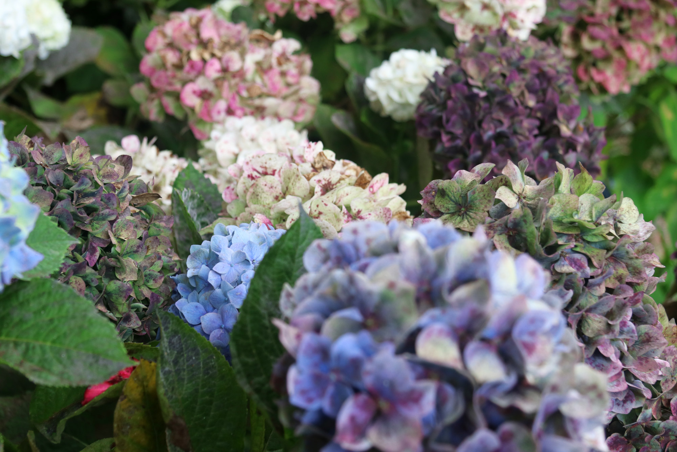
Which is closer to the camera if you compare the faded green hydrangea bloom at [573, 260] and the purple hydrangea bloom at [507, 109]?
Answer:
The faded green hydrangea bloom.
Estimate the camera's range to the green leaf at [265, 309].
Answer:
0.441 m.
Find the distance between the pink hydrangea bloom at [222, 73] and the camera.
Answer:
0.734 m.
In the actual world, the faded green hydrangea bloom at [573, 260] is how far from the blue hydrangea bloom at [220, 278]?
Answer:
0.221 m.
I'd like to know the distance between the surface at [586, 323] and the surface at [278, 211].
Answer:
0.221 m.
